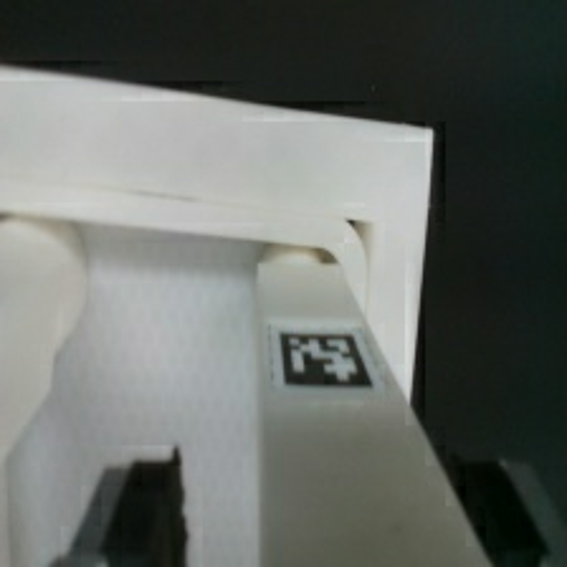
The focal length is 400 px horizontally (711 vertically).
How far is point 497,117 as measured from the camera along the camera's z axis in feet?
0.58

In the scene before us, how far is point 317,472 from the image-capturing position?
0.06m

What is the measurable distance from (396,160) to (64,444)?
0.520ft

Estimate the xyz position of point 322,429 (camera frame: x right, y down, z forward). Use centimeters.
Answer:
(0.6, 1.5, 7.1)

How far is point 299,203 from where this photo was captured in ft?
0.48

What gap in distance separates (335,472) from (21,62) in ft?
0.52

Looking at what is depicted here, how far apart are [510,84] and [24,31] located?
20.0 cm

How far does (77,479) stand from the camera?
183mm

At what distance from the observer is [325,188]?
0.15 metres

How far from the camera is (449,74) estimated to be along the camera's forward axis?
0.564ft

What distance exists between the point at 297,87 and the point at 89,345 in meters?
0.11

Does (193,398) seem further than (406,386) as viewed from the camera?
Yes

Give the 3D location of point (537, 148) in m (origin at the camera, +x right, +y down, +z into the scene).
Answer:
(0.112, -0.033, 0.180)

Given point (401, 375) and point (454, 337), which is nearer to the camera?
point (401, 375)

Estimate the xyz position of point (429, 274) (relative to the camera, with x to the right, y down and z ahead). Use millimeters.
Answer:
(65, -1, 184)

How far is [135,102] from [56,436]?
0.326ft

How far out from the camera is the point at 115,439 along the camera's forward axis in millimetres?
182

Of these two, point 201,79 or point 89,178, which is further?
point 201,79

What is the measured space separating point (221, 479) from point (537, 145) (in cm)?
16.8

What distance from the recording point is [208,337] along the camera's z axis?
0.18 metres

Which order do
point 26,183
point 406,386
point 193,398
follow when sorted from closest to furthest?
point 26,183
point 406,386
point 193,398

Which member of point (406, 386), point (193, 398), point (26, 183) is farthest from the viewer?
point (193, 398)

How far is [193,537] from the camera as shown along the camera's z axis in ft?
0.63
